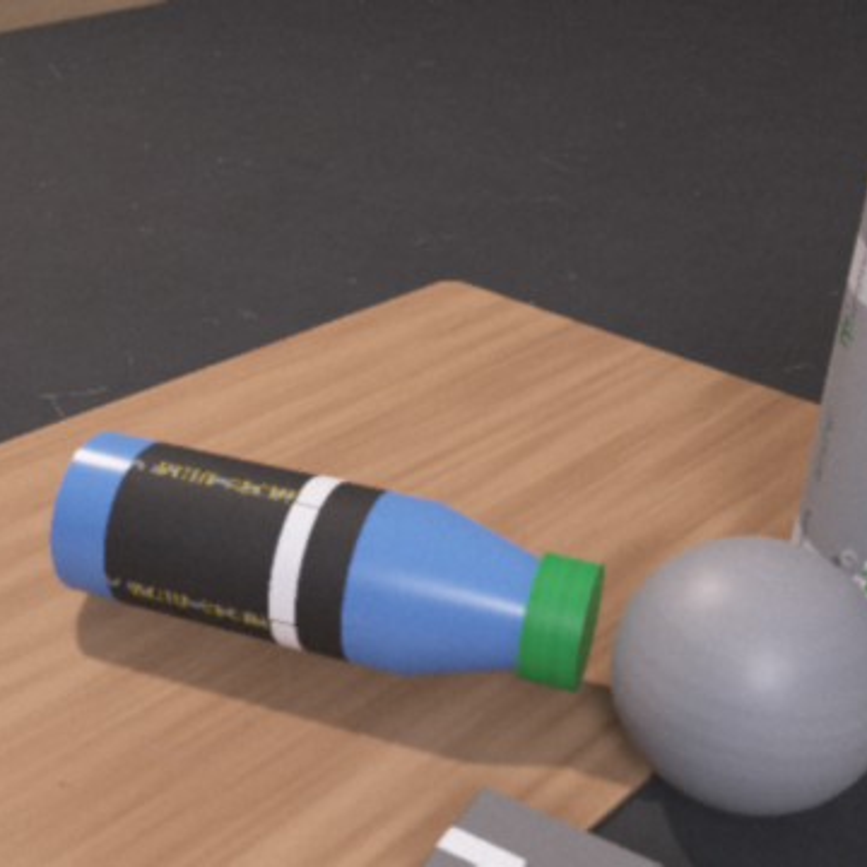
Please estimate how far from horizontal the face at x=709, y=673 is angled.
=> 61°
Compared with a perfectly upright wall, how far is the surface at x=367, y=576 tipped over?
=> 35°
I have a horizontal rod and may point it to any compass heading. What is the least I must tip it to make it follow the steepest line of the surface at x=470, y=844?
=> 0°
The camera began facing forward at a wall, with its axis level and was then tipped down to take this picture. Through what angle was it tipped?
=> 27°
